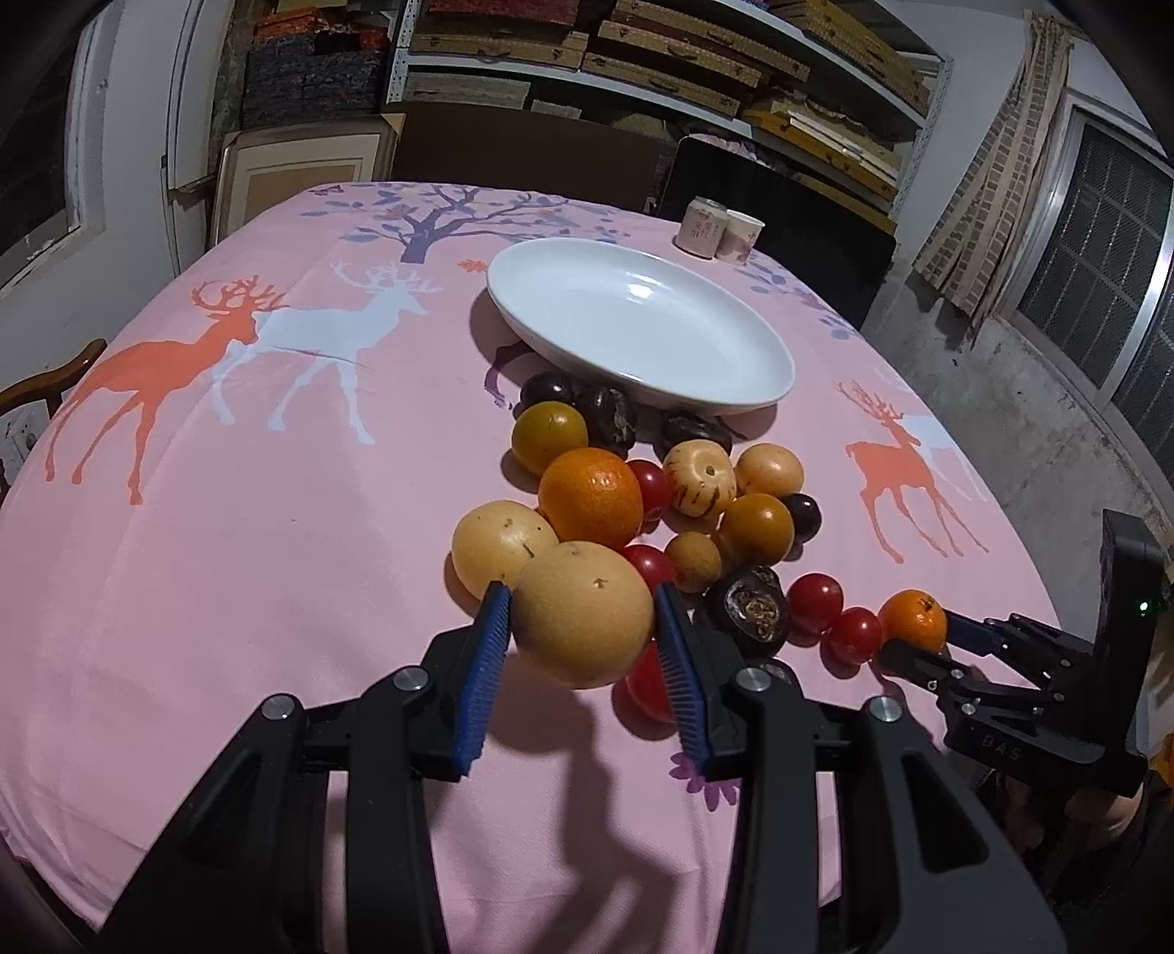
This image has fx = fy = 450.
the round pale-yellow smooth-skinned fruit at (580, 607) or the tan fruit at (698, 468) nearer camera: the round pale-yellow smooth-skinned fruit
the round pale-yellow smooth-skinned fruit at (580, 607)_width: 3.6 cm
